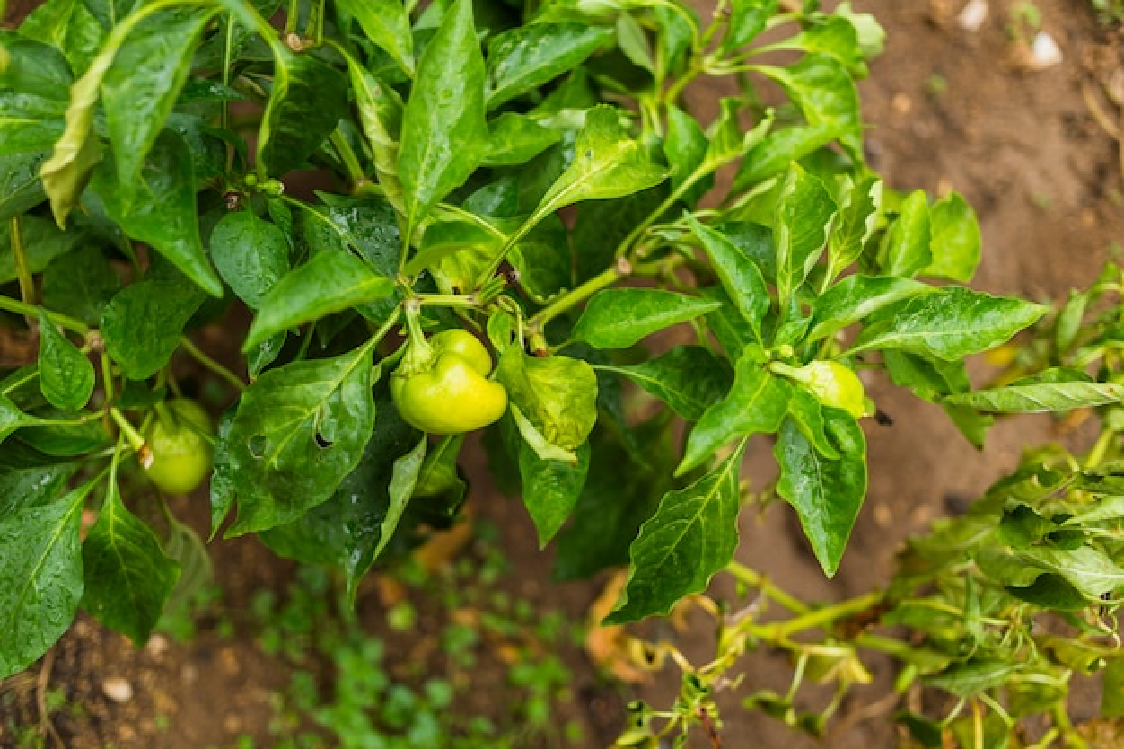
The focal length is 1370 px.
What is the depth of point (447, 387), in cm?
50.3
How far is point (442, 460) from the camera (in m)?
0.593
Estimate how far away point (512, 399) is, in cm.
54.0
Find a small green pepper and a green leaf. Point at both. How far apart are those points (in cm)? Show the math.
Small green pepper: at (447, 385), depth ~ 50.3 cm
Green leaf: at (948, 324), depth ~ 54.4 cm
Gap across the image ~ 19.7 cm
Depth gap = 54.4 - 50.3 = 4.1 cm
Distance = sqrt(gap across the image**2 + depth gap**2) = sqrt(19.7**2 + 4.1**2) = 20.1 cm
